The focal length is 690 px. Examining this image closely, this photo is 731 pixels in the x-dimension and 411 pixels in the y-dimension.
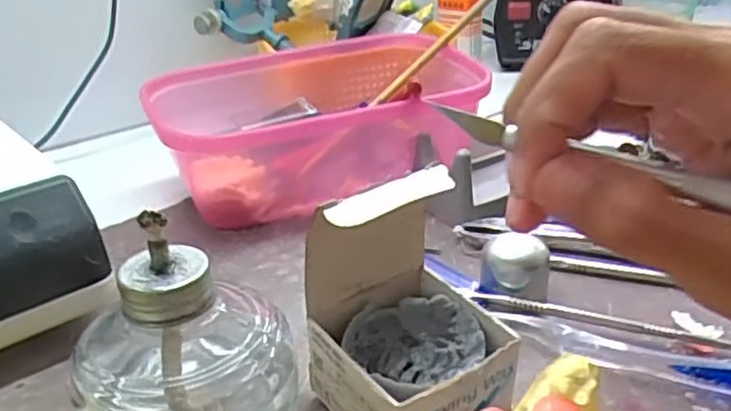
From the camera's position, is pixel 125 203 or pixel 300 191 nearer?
pixel 300 191

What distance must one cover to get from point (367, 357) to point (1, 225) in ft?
0.499

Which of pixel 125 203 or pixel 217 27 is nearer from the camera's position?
pixel 125 203

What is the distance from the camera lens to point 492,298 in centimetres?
29.6

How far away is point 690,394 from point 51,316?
0.252 meters

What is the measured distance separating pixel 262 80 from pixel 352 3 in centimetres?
9.0

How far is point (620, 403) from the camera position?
24.8 centimetres

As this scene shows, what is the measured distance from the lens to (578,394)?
0.484 feet

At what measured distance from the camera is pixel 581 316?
0.284 m

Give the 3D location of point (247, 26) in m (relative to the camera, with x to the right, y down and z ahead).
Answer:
(-0.088, -0.134, 0.525)

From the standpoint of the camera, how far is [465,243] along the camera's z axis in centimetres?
35.8

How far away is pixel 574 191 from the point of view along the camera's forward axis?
0.173 metres

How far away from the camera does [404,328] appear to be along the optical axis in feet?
0.860

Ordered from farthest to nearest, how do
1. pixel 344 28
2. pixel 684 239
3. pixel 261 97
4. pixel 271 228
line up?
pixel 344 28, pixel 261 97, pixel 271 228, pixel 684 239

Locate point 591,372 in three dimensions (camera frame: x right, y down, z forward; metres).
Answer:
(0.050, 0.037, 0.150)

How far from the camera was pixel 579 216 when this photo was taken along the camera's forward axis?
0.173 metres

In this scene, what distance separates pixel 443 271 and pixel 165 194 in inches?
8.35

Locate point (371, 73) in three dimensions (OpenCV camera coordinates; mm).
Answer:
(4, -91, 484)

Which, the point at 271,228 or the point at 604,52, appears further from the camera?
the point at 271,228

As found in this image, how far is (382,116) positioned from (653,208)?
0.222 meters

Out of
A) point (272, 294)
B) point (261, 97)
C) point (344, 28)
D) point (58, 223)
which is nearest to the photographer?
point (58, 223)

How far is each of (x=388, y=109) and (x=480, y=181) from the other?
0.084 m

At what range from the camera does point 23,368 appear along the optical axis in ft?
0.947
